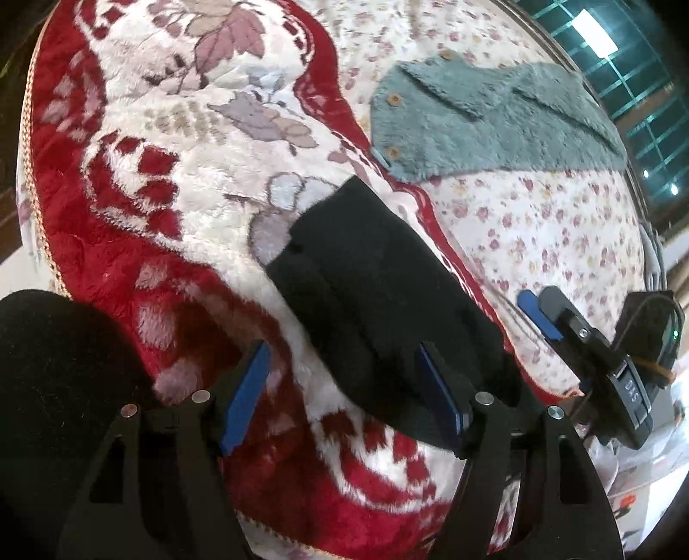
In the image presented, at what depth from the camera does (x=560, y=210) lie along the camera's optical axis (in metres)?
0.427

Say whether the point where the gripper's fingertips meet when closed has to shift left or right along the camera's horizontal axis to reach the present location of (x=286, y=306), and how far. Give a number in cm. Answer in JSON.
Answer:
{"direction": "left", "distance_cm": 3.1}

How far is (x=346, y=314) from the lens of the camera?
153 millimetres

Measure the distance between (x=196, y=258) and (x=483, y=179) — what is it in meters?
0.506

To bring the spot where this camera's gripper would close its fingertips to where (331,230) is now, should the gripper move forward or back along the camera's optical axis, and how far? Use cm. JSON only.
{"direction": "forward", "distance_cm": 3.3}

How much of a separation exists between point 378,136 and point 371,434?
0.471 m

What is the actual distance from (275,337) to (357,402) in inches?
2.51

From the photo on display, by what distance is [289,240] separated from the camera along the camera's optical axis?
6.31 inches

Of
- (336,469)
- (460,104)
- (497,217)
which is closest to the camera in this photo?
(336,469)

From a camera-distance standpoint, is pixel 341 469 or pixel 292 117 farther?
pixel 292 117

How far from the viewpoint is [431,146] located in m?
0.408

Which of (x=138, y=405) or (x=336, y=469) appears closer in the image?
(x=138, y=405)

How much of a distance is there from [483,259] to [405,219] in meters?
0.280

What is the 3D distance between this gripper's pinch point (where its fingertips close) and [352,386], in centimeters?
3.4

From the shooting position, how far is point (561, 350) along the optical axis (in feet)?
0.575

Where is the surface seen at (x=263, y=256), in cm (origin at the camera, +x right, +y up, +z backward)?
(-4.7, 1.6, -15.5)

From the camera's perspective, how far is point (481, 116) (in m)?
0.392

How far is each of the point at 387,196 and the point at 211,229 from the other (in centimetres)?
22.7

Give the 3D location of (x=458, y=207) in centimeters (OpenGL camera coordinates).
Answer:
(22.2, 14.1, -45.5)

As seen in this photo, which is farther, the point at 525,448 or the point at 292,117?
the point at 292,117

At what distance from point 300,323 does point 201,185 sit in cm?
11.0

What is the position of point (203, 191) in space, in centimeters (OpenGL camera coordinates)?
(-8.8, 5.8, -14.7)

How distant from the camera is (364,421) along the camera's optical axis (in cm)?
15.3

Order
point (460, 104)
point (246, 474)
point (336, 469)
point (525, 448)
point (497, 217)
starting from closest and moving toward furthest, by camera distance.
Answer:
point (525, 448), point (246, 474), point (336, 469), point (460, 104), point (497, 217)

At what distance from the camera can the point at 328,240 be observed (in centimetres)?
15.9

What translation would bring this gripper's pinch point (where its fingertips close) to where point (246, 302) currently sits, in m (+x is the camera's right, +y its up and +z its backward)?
(-0.050, 0.024, -0.002)

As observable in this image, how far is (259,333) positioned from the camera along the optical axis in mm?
129
